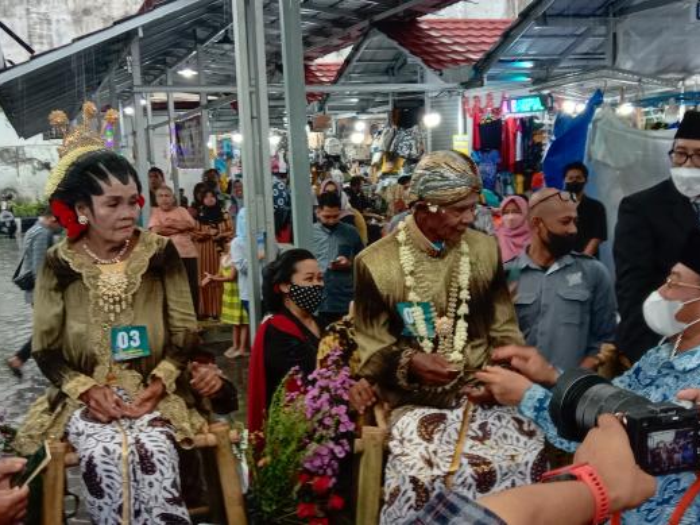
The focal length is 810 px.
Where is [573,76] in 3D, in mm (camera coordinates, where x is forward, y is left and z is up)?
(8766, -2411, 2006)

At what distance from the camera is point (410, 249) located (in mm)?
3331

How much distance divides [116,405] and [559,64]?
9663 millimetres

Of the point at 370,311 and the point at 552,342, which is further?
the point at 552,342

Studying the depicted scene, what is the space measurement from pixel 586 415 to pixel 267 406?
2755 mm

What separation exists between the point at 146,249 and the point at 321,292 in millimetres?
1273

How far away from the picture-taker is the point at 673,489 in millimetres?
2320

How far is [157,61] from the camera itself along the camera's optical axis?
48.2ft

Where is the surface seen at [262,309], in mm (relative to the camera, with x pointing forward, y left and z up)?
(4980, 541, -291)

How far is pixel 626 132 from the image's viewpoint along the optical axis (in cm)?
705

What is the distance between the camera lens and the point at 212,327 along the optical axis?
9585 millimetres

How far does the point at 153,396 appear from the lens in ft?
10.9

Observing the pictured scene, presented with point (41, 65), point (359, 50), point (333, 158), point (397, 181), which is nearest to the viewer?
point (41, 65)

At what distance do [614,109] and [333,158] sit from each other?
10265 millimetres

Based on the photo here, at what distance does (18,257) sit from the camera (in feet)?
64.1

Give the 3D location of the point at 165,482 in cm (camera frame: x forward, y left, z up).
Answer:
(313, 72, -85)

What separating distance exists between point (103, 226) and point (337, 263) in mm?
3003

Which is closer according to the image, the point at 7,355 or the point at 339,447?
the point at 339,447

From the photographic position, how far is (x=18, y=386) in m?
7.63

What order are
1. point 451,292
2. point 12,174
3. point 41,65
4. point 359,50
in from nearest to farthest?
point 451,292 < point 41,65 < point 359,50 < point 12,174

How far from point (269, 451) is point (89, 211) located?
4.27 feet

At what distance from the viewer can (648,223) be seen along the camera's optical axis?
12.2ft

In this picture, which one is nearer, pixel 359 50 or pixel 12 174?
pixel 359 50
